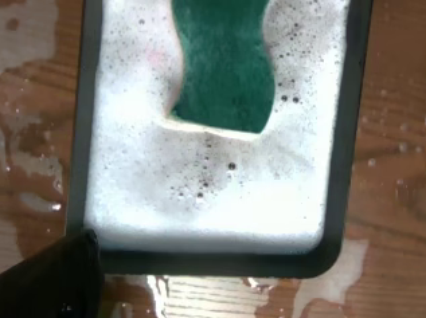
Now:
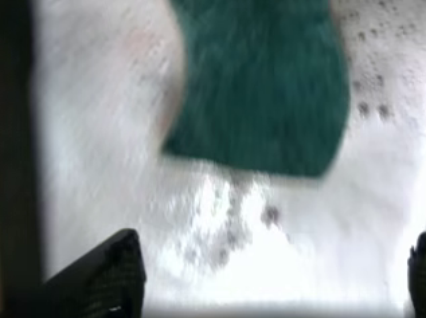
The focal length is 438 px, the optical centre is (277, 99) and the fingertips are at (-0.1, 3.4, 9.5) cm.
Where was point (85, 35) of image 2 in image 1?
[125, 53]
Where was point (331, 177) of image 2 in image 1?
[266, 142]
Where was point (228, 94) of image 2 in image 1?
[208, 82]
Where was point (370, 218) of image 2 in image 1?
[291, 170]
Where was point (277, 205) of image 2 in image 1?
[234, 161]
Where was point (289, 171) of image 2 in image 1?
[242, 128]
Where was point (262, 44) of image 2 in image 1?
[227, 54]
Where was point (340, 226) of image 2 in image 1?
[273, 176]
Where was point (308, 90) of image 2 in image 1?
[252, 80]
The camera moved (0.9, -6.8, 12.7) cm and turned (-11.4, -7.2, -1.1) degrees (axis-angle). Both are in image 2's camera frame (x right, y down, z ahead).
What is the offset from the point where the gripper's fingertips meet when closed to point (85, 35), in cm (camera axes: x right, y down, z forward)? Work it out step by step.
In image 1: (125, 53)
Lens distortion: small
Corrected for the turn = (125, 53) rotated by (11.4, 7.2, 1.1) degrees = (181, -37)
Disparity in x = 181 − 85 = 96 px
Pixels from centre = 181 − 277 = -96 px
Depth = (focal length × move right − pixels from centre × move ahead) ÷ disparity = (438 × 0.9 − (-96) × 12.7) ÷ 96 = (394.2 − (-1219.2)) ÷ 96 = 1613.4 ÷ 96 = 16.8 cm
Right of the camera = (x − centre x) × depth ÷ focal length = (85 − 277) × 16.8 ÷ 438 = -7.4 cm
Down from the camera = (y − centre y) × depth ÷ focal length = (35 − 99) × 16.8 ÷ 438 = -2.5 cm
From the fingertips = (right, down, depth) − fingertips = (-7.4, -2.5, 16.8) − (-0.1, 3.4, 9.5) = (-7.3, -5.9, 7.3) cm
If I closed now, would that point be between the fingertips? no
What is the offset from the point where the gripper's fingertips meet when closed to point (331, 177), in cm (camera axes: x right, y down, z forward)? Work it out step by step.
In image 1: (266, 142)
Lens distortion: small
Corrected for the turn = (266, 142) rotated by (11.4, 7.2, 1.1) degrees = (321, 55)
Disparity in y = 55 − 177 = -122 px
Pixels from centre = 55 − 99 = -44 px
Depth = (focal length × move down − pixels from centre × move ahead) ÷ disparity = (438 × (-6.8) − (-44) × 12.7) ÷ (-122) = (-2978.4 − (-558.8)) ÷ (-122) = -2419.6 ÷ (-122) = 19.8 cm
Right of the camera = (x − centre x) × depth ÷ focal length = (331 − 277) × 19.8 ÷ 438 = 2.4 cm
Down from the camera = (y − centre y) × depth ÷ focal length = (177 − 99) × 19.8 ÷ 438 = 3.5 cm
From the fingertips = (right, down, depth) − fingertips = (2.4, 3.5, 19.8) − (-0.1, 3.4, 9.5) = (2.5, 0.1, 10.3) cm
If I closed now, would that point be between the fingertips? no
